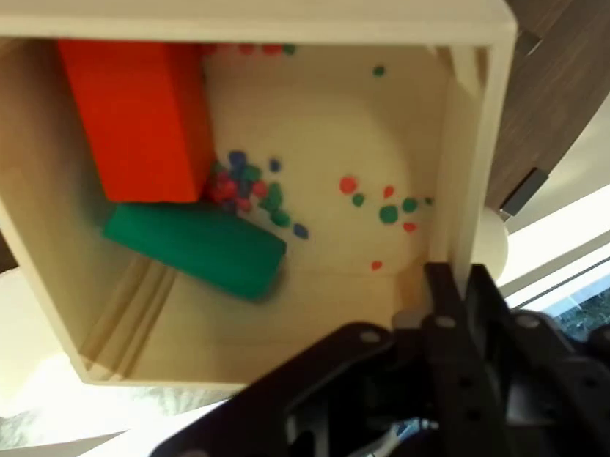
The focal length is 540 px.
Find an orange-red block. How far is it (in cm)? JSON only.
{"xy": [137, 88], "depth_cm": 16.8}
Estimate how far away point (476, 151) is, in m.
0.134
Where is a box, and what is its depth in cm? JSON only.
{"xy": [355, 61], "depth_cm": 19.5}
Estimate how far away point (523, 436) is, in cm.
9.3
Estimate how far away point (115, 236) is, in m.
0.200
